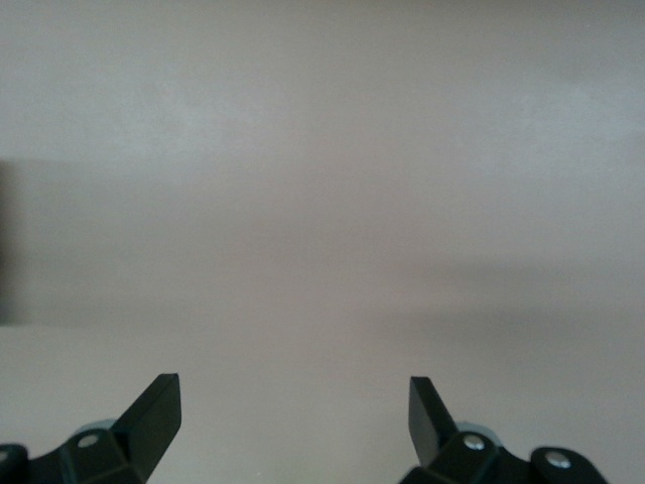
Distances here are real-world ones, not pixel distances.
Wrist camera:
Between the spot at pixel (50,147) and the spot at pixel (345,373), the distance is 54.2 centimetres.
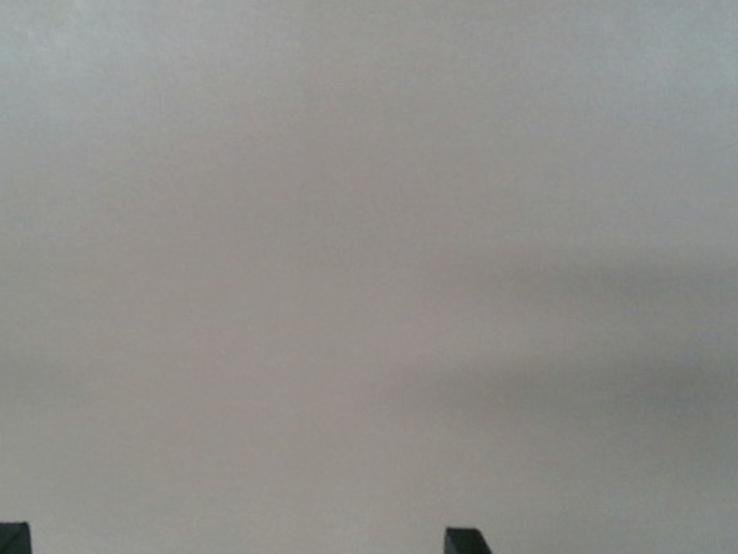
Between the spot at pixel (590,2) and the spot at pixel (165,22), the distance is 30.0 centimetres.
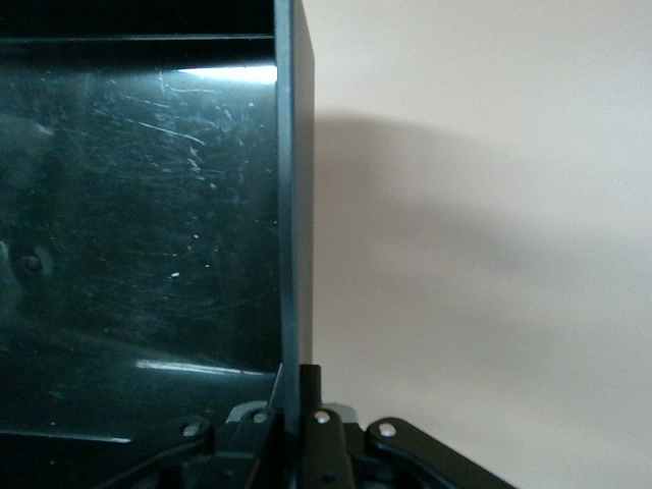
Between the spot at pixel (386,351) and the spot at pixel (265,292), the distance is 16.6 centimetres.
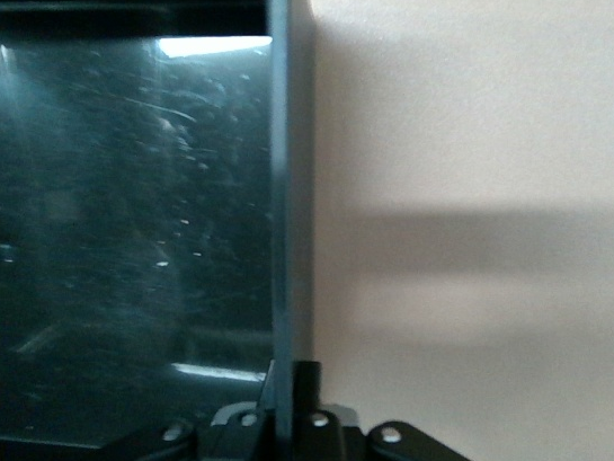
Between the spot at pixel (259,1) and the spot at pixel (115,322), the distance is 17.7 centimetres.
